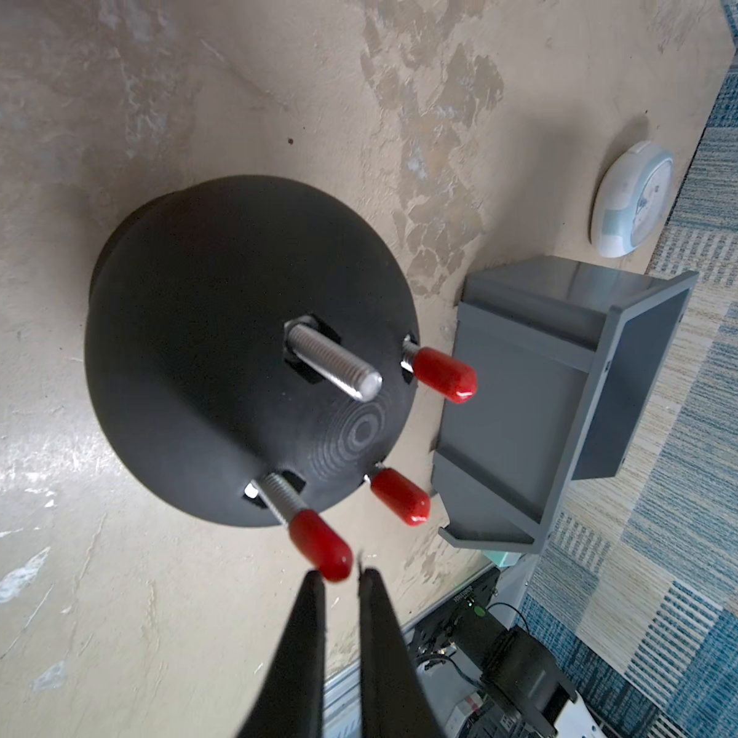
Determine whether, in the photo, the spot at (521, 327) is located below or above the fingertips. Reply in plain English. The spot at (521, 327) appears above the fingertips in the photo.
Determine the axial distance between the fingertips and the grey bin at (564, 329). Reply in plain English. In the pointing direction, the distance still to close between the jaws and the grey bin is 19 centimetres.
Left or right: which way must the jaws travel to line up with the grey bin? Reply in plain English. In the photo, the grey bin is found to the right of the gripper.
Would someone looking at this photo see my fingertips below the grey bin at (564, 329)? Yes.
